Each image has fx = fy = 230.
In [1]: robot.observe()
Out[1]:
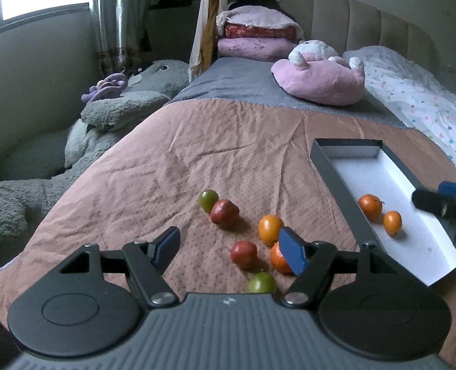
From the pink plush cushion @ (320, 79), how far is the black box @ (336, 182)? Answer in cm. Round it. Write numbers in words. forty-two centimetres
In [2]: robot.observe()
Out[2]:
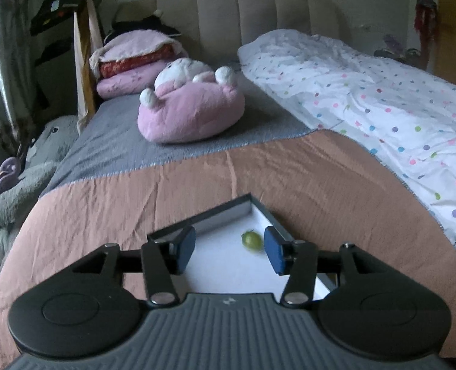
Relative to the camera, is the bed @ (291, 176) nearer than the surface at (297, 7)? yes
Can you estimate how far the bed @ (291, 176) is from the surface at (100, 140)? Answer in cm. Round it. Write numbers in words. sixty-one centimetres
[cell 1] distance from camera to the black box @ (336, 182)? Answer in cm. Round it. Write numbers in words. thirty-two centimetres
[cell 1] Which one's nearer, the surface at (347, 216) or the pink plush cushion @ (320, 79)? the surface at (347, 216)
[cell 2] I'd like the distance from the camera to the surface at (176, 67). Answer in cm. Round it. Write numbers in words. sixty-three centimetres
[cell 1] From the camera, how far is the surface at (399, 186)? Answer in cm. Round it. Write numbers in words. thirty-five centimetres
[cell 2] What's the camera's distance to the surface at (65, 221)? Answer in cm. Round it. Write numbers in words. thirty-eight centimetres
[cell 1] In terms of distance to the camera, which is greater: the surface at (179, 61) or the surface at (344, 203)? the surface at (179, 61)
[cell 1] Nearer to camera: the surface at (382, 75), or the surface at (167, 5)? the surface at (382, 75)
